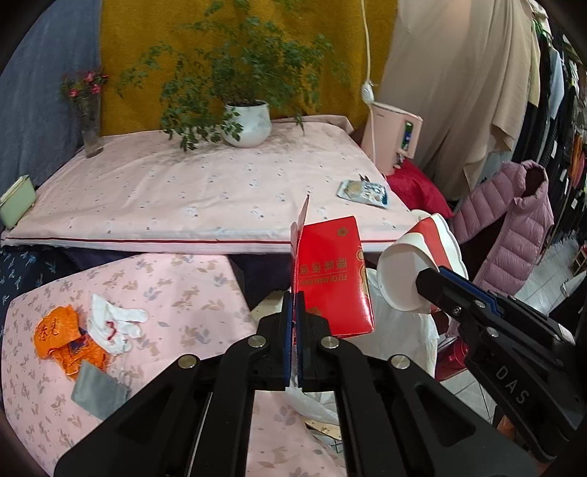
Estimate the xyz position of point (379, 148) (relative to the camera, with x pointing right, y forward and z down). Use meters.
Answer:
(0.289, 0.684, -0.303)

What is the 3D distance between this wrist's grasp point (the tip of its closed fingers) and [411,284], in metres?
0.081

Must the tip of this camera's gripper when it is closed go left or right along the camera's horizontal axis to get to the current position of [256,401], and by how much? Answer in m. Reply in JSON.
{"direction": "left", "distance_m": 0.044}

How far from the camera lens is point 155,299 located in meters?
0.303

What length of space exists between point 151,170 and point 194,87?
261 mm

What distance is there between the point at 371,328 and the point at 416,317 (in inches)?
9.69

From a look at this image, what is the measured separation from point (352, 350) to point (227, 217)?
1.203 feet

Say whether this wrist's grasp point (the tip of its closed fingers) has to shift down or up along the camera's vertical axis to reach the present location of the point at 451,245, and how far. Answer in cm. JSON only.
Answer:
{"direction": "up", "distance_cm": 2.8}

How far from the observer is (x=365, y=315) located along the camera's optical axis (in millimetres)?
134

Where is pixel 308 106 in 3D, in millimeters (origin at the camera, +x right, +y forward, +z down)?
(58, 794, -525)

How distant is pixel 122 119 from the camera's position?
732 mm

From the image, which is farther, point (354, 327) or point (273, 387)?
point (354, 327)

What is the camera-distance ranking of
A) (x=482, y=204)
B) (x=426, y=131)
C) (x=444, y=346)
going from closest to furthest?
(x=482, y=204), (x=444, y=346), (x=426, y=131)

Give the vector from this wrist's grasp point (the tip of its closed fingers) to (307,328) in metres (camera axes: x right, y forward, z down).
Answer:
(0.006, -0.040, 0.004)

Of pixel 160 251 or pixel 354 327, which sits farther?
pixel 160 251

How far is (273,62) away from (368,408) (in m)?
0.782

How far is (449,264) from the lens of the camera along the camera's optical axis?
154 mm

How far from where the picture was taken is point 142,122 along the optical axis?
2.561ft

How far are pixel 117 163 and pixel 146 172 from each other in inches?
8.61

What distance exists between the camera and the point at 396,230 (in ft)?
1.351

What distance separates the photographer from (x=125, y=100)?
0.663m

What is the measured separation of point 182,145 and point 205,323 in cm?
50.0

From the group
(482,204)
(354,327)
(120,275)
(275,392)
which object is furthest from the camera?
(482,204)

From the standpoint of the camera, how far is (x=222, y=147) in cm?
65.9

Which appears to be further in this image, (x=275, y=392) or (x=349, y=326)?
(x=275, y=392)

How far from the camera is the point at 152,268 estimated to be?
0.345 m

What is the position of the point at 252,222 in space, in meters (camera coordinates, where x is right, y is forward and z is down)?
(-0.074, 0.396, -0.028)
